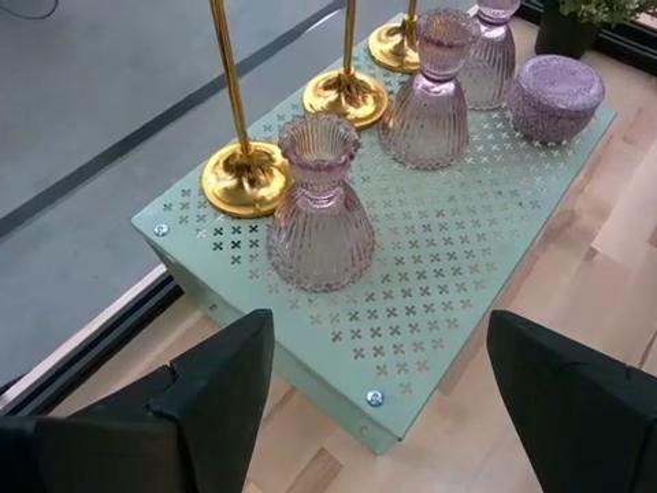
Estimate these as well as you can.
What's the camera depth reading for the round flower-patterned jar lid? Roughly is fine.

approximately 310 millimeters

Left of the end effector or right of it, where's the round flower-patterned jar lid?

right

